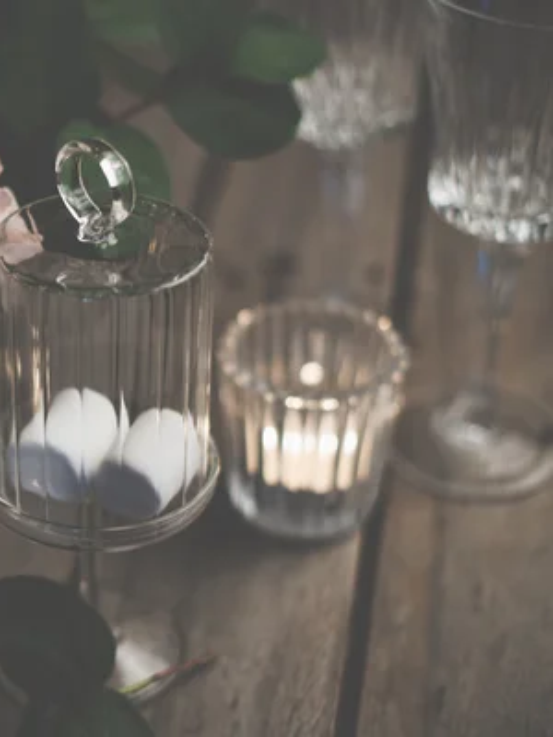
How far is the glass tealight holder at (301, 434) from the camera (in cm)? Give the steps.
Endpoints: (315, 298), (315, 540)
True size ≈ 9.4 cm
Apparent size = 540 − 298 = 242 px
Focal length ≈ 2510 px
Distance from the camera = focal length × true size ÷ apparent size = 2510 × 9.4 ÷ 242 = 97.5 cm
